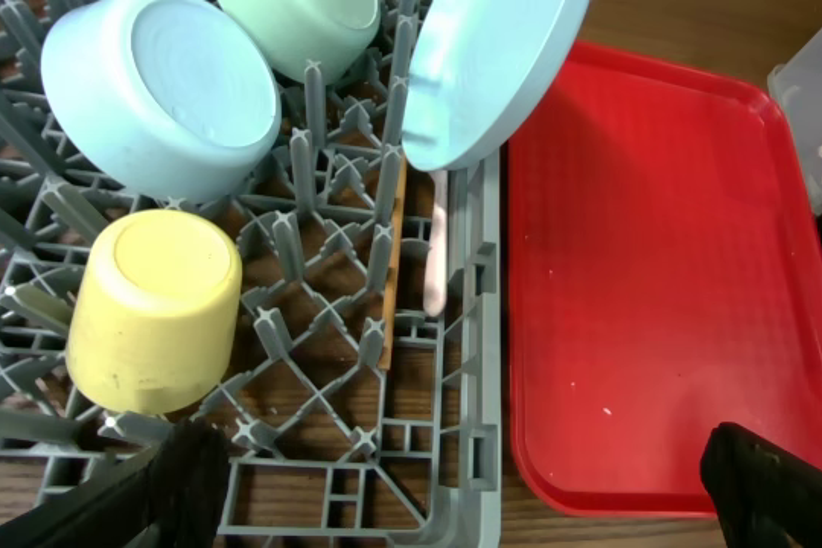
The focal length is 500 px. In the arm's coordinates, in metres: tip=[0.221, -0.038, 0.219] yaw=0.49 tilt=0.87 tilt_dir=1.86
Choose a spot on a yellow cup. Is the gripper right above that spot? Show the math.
Yellow cup: pixel (151, 337)
Going straight down, the gripper lands at: (381, 468)
Offset right in the picture ≈ -0.104 m
Offset up in the picture ≈ 0.047 m
Picture right, in the arm's axes = (cos(yaw), sin(yaw)) = (cos(0.49), sin(0.49)) = (0.882, 0.471)
Picture up, in the arm's axes = (-sin(yaw), cos(yaw)) = (-0.471, 0.882)
Move = offset right * picture right + offset up * picture up = -0.104 * (0.882, 0.471) + 0.047 * (-0.471, 0.882) = (-0.114, -0.008) m
Goal = tip + move = (0.221, -0.038) + (-0.114, -0.008) = (0.107, -0.046) m
Length of the move = sqrt((-0.114)^2 + (-0.008)^2) = 0.114 m
Lined up (within 0.02 m)? 0.114 >= 0.02, so no
